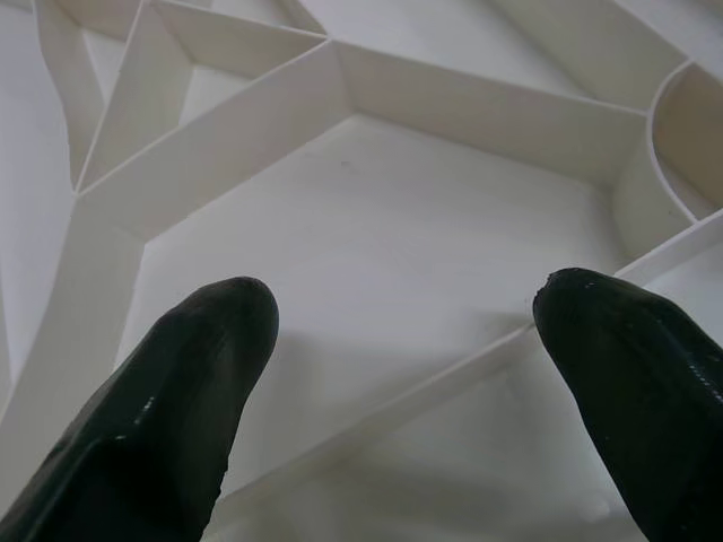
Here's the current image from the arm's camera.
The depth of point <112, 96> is 16.6 centimeters.
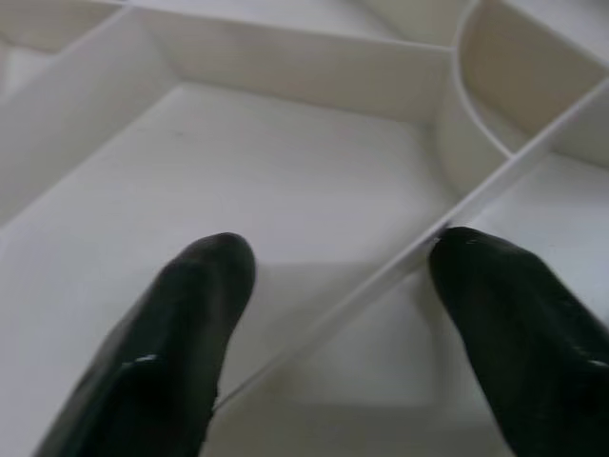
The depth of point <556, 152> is 10.8 centimeters.
